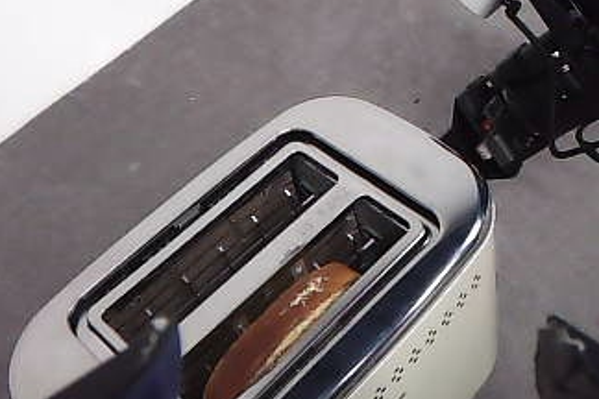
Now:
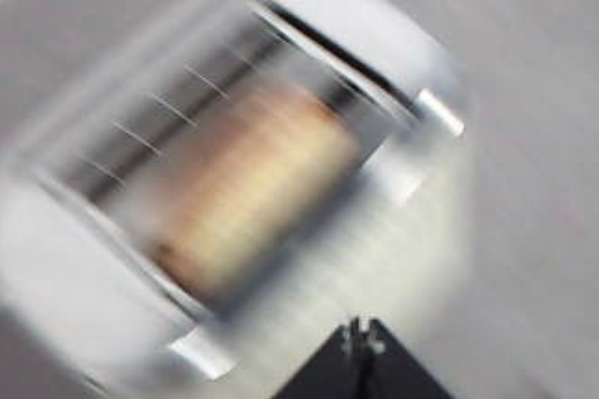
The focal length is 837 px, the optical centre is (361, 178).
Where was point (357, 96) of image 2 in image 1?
[396, 222]
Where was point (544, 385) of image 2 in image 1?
out of view
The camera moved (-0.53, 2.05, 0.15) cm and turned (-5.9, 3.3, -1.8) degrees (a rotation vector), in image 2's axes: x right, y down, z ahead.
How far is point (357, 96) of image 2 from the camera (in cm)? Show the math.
In image 1: (396, 222)
Lens distortion: small
Without the rotation = (396, 222) rotated by (5.9, -3.3, 1.8) degrees = (348, 136)
Disparity in y = 136 - 96 = 40 px
Pixels from centre = 136 - 178 = -42 px
Depth = (focal length × move down - pixels from centre × move ahead) / disparity = (837 × 2.05 - (-42) × 0.15) / 40 = (1715.85 - (-6.3)) / 40 = 1722.15 / 40 = 43.1 cm
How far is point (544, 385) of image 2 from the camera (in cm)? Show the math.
In image 1: out of view, so can't triangulate
Depth ≈ 53.2 cm
